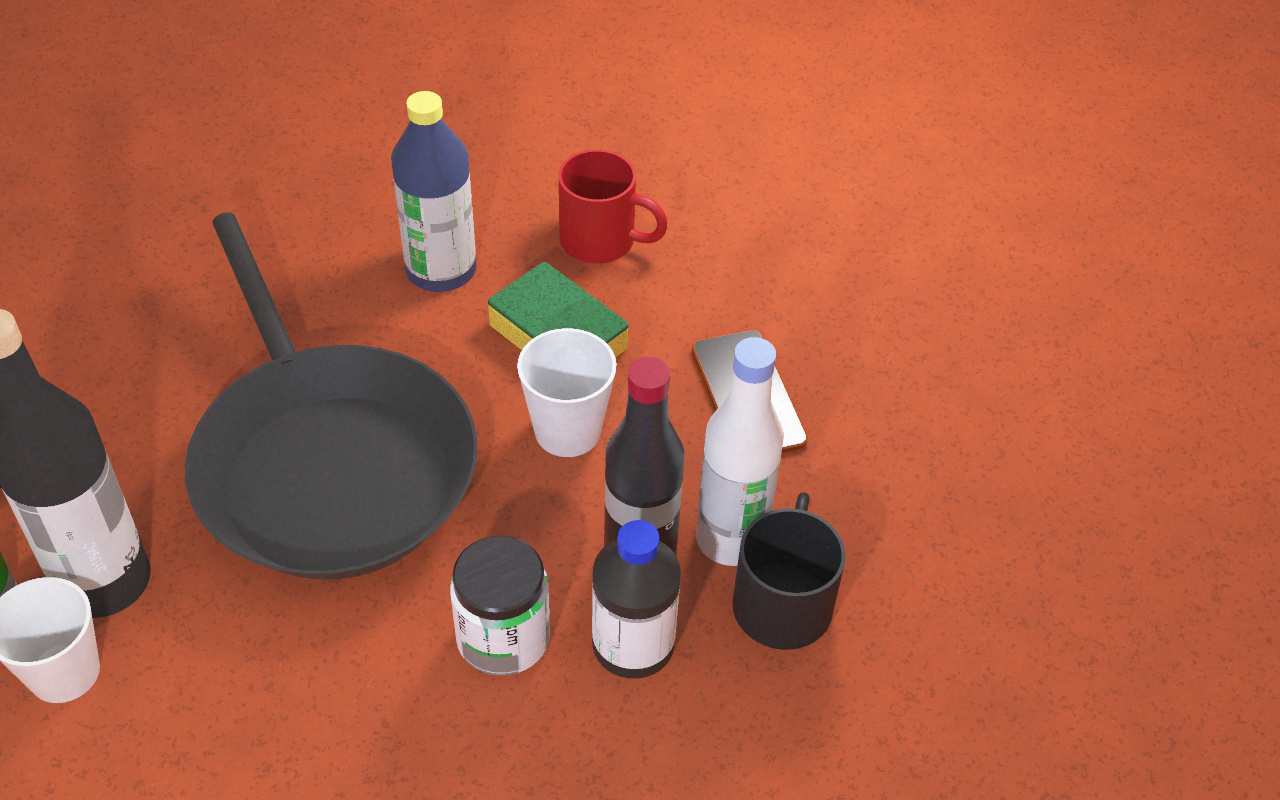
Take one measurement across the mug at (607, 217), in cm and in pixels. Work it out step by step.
Actual size ≈ 10.6 cm
Edge pixels: (578, 153), (624, 254)
Size in the image = sqrt((624 - 578)^2 + (254 - 153)^2) = 111 px
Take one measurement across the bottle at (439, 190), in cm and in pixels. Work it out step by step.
Actual size ≈ 6.7 cm
Edge pixels: (396, 195), (470, 187)
Size in the image = sqrt((470 - 396)^2 + (195 - 187)^2) = 74 px
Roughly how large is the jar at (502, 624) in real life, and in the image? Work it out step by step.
Actual size ≈ 11.0 cm
Edge pixels: (492, 536), (509, 674)
Size in the image = sqrt((509 - 492)^2 + (674 - 536)^2) = 139 px
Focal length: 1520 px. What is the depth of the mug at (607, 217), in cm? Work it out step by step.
Distance = focal length * actual size / size in the image = 1520 * 10.6 / 111 = 145.2 cm
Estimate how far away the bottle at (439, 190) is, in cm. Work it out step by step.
Distance = focal length * actual size / size in the image = 1520 * 6.7 / 74 = 137.6 cm
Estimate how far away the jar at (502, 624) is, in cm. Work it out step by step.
Distance = focal length * actual size / size in the image = 1520 * 11.0 / 139 = 120.3 cm
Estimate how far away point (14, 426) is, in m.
1.047
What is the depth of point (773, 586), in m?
1.240
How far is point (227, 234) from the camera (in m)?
1.388
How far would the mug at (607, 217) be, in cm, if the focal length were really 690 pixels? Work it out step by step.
Distance = focal length * actual size / size in the image = 690 * 10.6 / 111 = 65.9 cm
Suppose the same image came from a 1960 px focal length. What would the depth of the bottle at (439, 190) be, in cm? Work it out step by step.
Distance = focal length * actual size / size in the image = 1960 * 6.7 / 74 = 177.5 cm
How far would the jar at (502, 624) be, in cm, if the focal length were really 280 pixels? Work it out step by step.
Distance = focal length * actual size / size in the image = 280 * 11.0 / 139 = 22.2 cm
